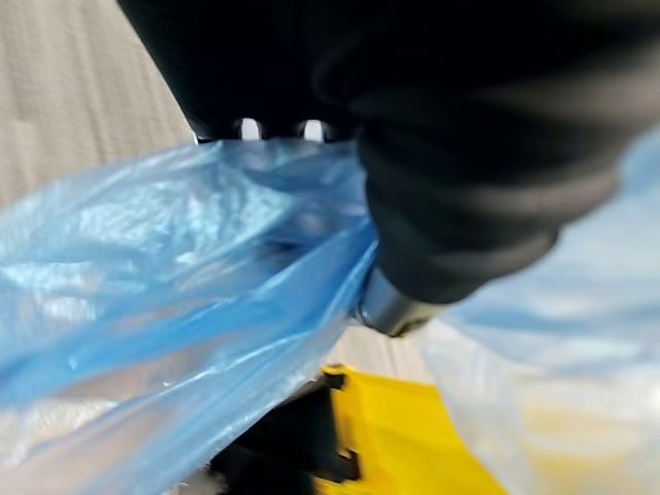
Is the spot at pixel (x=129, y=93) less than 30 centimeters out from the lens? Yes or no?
No
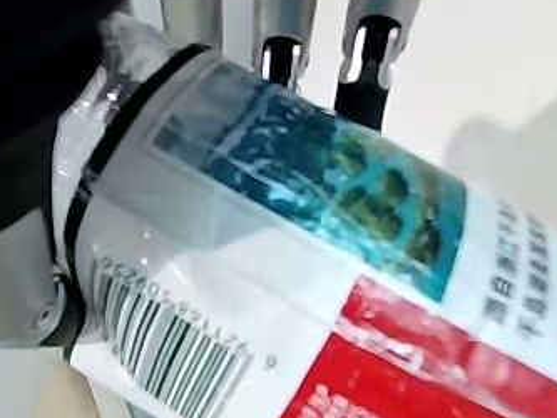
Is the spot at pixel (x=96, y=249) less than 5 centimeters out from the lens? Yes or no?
No
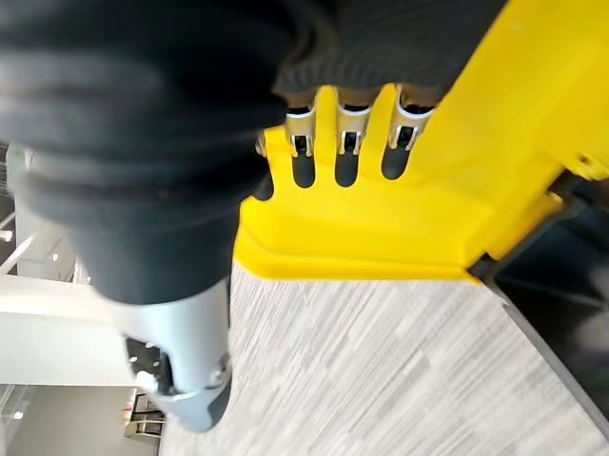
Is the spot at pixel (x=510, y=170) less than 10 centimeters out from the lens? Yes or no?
No
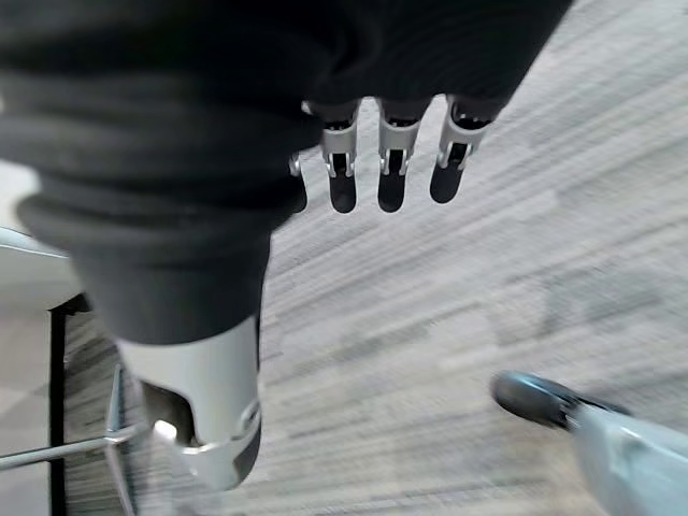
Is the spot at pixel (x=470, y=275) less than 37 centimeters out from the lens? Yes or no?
No
